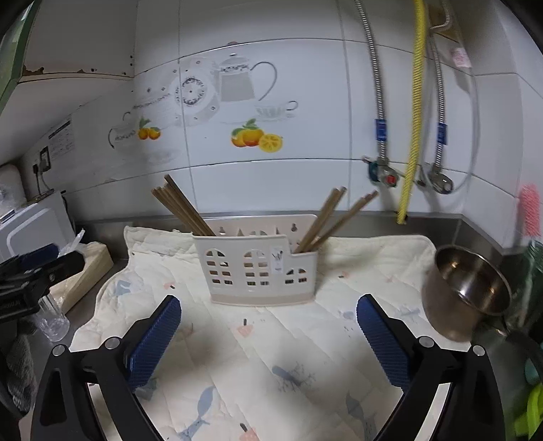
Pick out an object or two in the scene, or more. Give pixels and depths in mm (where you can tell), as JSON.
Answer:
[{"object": "steel pot", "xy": [468, 285]}, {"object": "white plastic holder", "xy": [257, 267], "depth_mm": 333}]

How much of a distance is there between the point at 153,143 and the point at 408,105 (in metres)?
0.546

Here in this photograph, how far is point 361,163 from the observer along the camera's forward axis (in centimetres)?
40.3

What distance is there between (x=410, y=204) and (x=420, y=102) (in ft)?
0.746

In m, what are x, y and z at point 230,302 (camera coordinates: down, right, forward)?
(0.147, -0.074, 0.371)

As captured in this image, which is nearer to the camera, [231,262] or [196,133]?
[231,262]

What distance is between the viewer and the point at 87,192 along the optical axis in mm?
495

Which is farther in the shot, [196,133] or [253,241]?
[196,133]

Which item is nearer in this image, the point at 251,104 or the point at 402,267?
the point at 251,104

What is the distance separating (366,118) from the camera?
1.196 feet

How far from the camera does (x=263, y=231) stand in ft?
1.233

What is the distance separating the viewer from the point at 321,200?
1.462 feet

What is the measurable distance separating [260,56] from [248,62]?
2.5cm

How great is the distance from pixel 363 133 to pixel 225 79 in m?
0.287

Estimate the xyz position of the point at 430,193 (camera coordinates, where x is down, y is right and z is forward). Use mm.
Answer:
(-67, 362, 404)

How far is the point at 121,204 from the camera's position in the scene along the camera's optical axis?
500mm

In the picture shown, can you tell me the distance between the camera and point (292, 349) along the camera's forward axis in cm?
28.0

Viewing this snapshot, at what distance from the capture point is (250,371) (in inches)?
9.79
